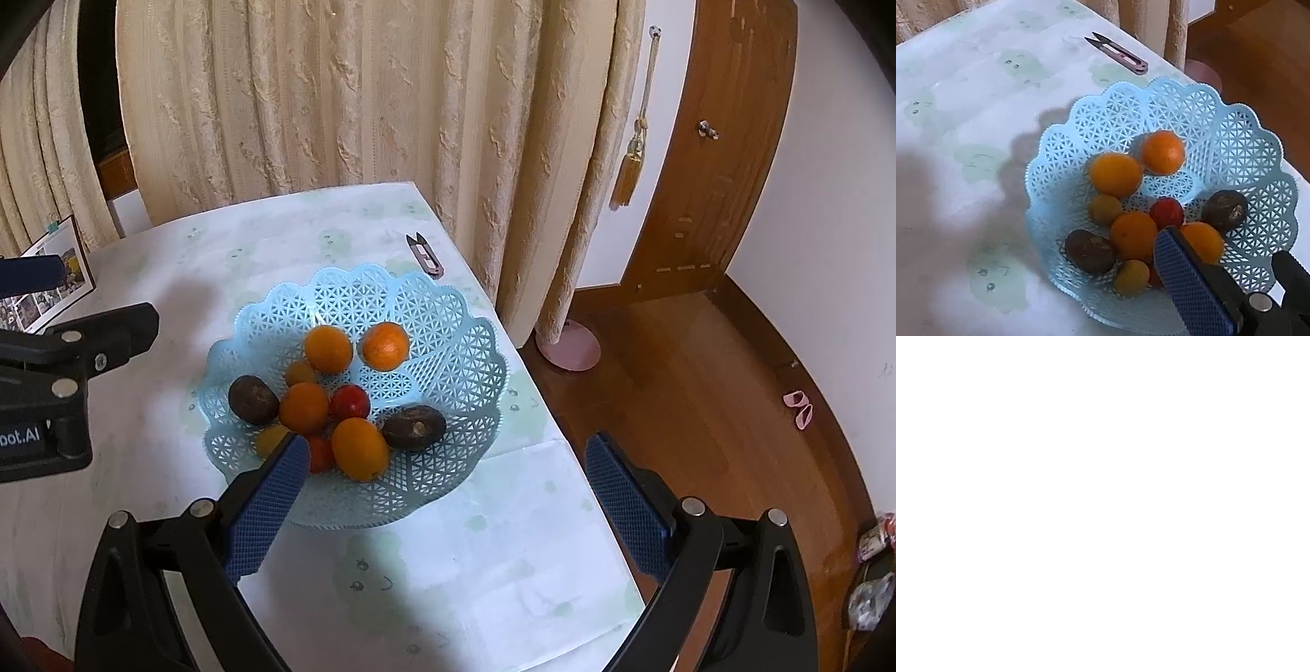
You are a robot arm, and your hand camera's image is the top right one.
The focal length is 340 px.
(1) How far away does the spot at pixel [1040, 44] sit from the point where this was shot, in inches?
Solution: 16.6
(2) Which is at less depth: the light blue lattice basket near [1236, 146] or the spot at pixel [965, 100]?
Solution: light blue lattice basket near [1236, 146]
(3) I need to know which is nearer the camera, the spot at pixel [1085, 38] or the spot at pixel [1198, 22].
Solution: spot at pixel [1085, 38]
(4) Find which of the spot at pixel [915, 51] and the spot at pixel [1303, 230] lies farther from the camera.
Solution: spot at pixel [915, 51]
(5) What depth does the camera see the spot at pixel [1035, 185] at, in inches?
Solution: 10.1
